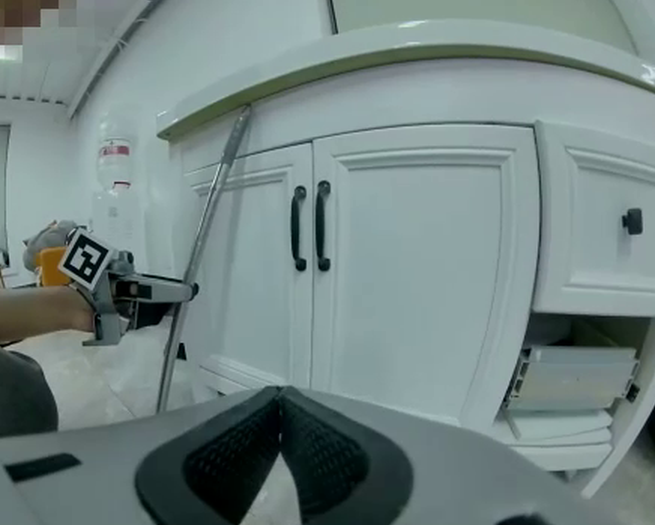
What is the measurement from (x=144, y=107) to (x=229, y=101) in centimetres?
163.2

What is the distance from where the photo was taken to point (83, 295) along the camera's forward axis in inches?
7.65

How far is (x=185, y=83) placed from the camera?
99.9 centimetres

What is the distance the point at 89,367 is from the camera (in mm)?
606

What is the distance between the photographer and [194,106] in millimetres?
330

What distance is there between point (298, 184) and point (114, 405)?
906 mm

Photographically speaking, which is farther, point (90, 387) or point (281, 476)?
point (90, 387)

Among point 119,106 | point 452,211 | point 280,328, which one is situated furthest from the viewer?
point 119,106

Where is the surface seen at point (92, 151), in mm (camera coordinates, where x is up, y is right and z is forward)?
(1301, -2471, 1547)

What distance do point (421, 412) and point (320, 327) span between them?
0.209m

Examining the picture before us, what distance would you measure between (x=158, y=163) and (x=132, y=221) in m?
0.413

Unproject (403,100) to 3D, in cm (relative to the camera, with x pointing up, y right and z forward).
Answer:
(21.1, 10.7, 26.9)

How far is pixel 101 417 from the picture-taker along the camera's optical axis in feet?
1.343

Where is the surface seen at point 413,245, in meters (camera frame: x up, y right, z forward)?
(0.021, 0.111, 0.294)

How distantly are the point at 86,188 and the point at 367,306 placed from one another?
3.253 metres

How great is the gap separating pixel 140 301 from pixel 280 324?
227 mm

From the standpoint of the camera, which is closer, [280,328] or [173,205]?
[280,328]

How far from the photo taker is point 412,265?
29.7 cm

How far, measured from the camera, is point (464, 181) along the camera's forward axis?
26.4cm

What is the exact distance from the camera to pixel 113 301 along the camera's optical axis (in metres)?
0.223

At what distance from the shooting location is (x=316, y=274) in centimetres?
33.7

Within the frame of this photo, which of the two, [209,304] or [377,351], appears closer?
[377,351]

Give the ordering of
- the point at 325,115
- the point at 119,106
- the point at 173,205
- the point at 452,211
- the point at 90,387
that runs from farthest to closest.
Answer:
the point at 119,106 → the point at 90,387 → the point at 173,205 → the point at 325,115 → the point at 452,211
